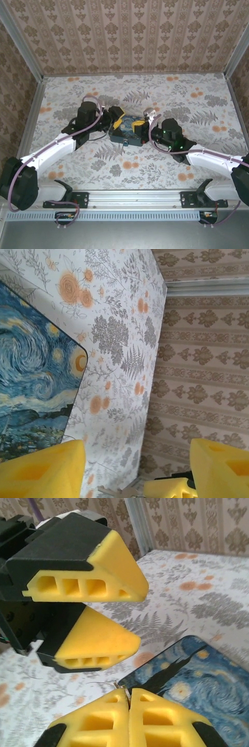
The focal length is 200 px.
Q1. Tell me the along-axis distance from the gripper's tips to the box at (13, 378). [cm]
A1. 7.2 cm

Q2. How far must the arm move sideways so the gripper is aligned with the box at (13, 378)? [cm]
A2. left by 9.8 cm

